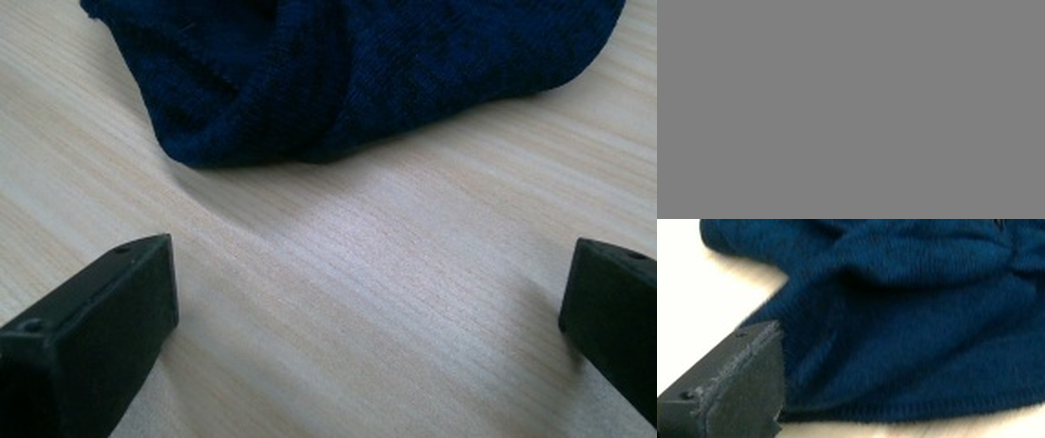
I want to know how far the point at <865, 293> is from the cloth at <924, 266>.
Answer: Best guess: 28 mm.
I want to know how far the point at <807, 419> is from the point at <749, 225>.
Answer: Best guess: 107 mm.
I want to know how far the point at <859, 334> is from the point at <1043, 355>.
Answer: Best guess: 90 mm.
